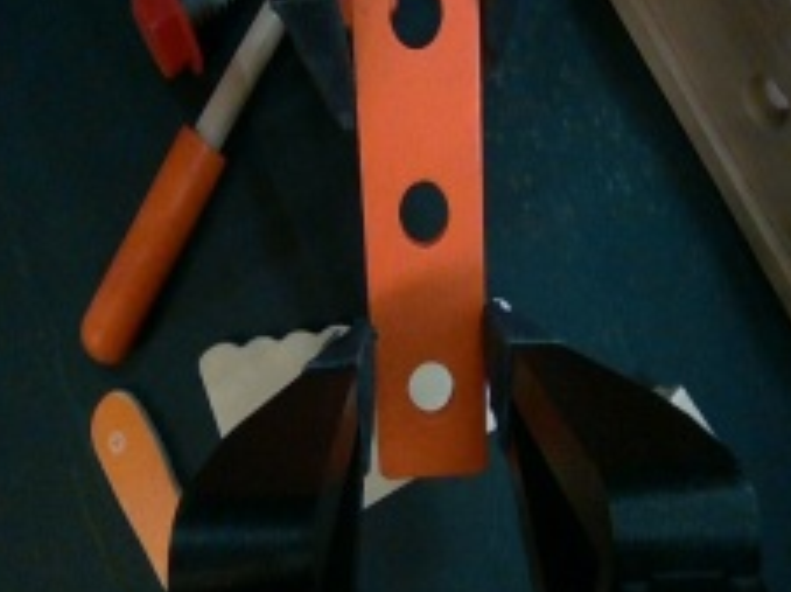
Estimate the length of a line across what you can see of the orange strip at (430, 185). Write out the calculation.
Actual span: about 2.8 cm
Edges: (364, 188), (479, 183)
Span in pixels = sqrt((479 - 364)^2 + (188 - 183)^2) = 115 px
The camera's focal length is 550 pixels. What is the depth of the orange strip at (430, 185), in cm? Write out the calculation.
Depth = focal length * actual span / span in pixels = 550 * 2.8 / 115 = 13.4 cm
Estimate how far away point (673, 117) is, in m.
0.228
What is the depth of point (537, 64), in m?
0.230
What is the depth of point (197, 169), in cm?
21.0
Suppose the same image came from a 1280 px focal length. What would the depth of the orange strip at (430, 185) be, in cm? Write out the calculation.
Depth = focal length * actual span / span in pixels = 1280 * 2.8 / 115 = 31.2 cm
